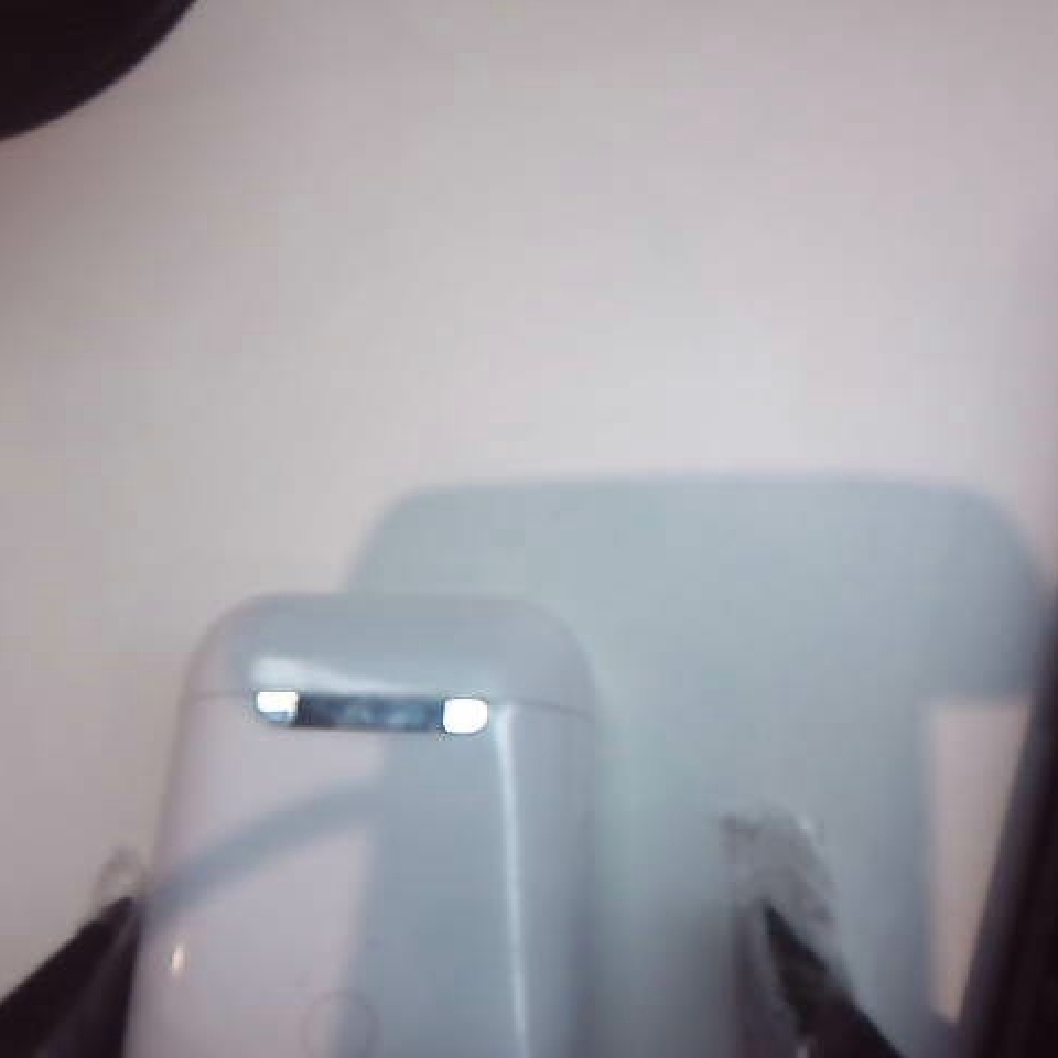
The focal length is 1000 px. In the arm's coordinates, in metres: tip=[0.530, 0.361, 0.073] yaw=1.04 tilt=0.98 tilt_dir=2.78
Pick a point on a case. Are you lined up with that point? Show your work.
Case: pixel (382, 847)
Going straight down, the gripper lands at: (443, 915)
Error right in the image ≈ -0.004 m
Error up in the image ≈ 0.006 m
Image right, in the arm's axes = (cos(yaw), sin(yaw)) = (cos(1.04), sin(1.04)) = (0.506, 0.862)
Image up, in the arm's axes = (-sin(yaw), cos(yaw)) = (-0.862, 0.506)
Move = error right · image right + error up · image up = -0.004 · (0.506, 0.862) + 0.006 · (-0.862, 0.506) = (-0.007, 0.000) m
Target = tip + move = (0.530, 0.361) + (-0.007, 0.000) = (0.523, 0.361) m
Distance to move = √((-0.007)² + 0.000²) = 0.007 m
Lined up (within 0.02 m)? 0.007 < 0.02, so yes
